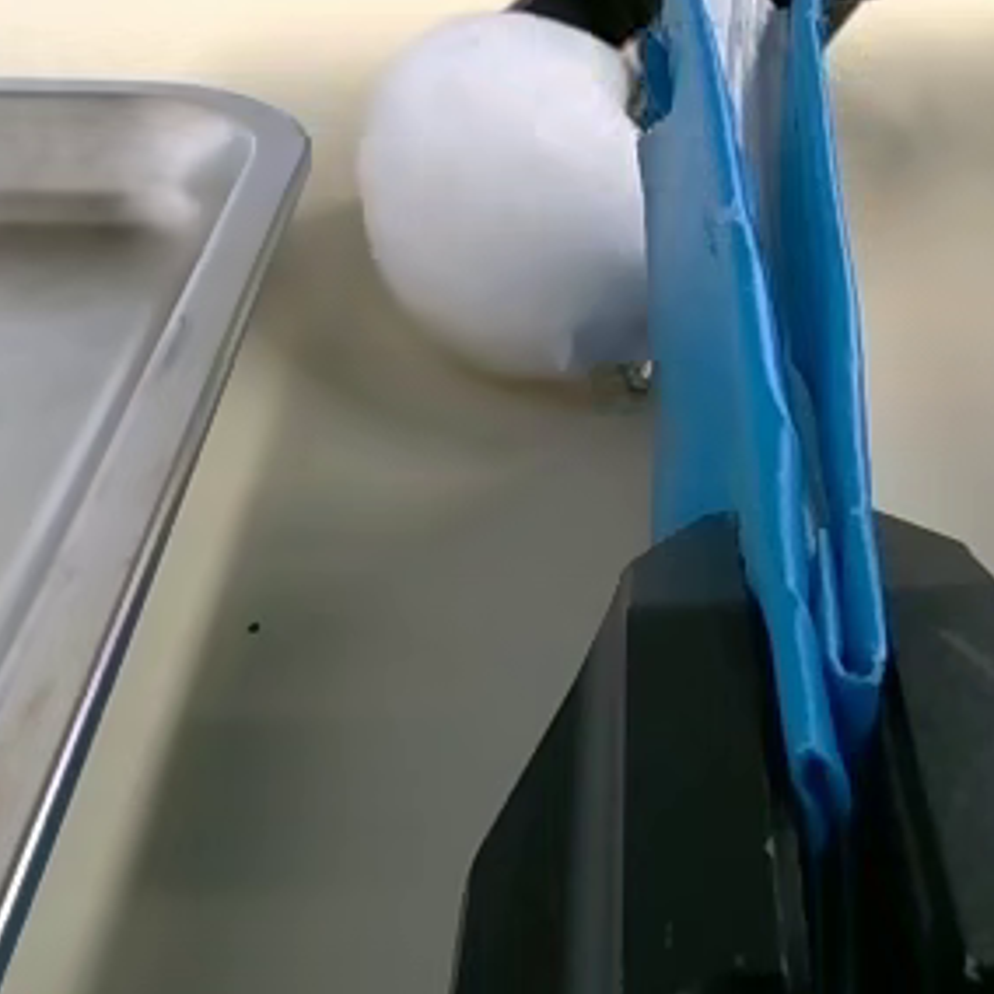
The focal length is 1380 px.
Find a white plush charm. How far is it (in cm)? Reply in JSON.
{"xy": [502, 208], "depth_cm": 23.1}
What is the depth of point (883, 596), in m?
0.073
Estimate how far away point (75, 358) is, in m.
0.245
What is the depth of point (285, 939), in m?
0.145
